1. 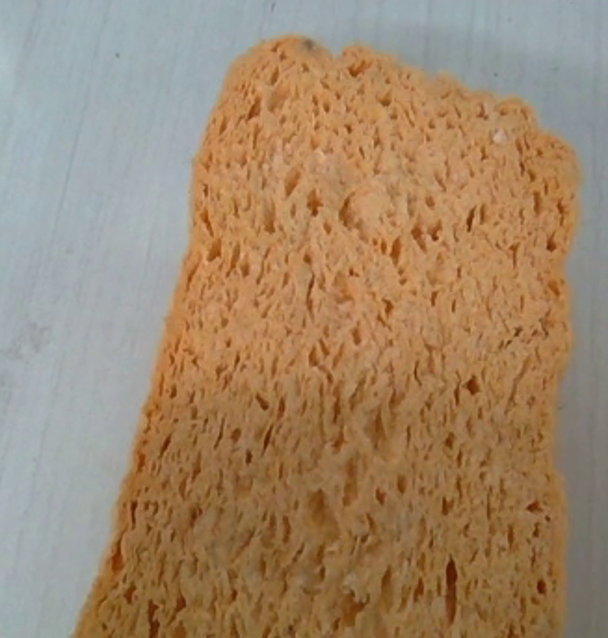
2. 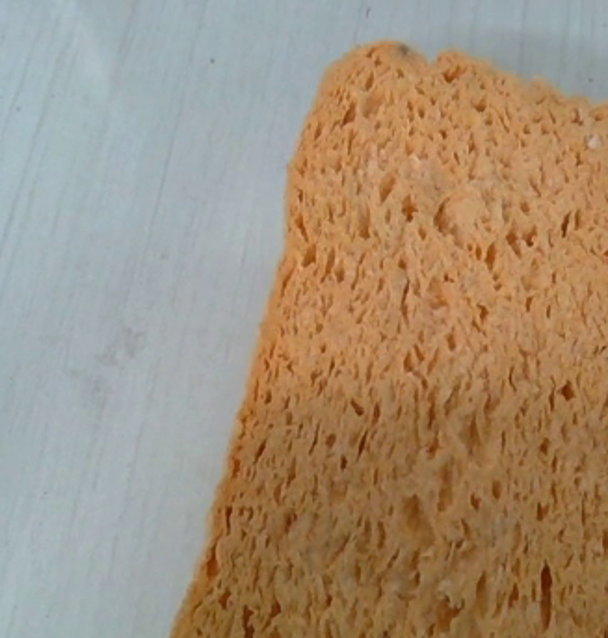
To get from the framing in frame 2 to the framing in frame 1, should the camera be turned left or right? right
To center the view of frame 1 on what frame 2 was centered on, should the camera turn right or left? left
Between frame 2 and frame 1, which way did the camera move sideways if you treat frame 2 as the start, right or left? right
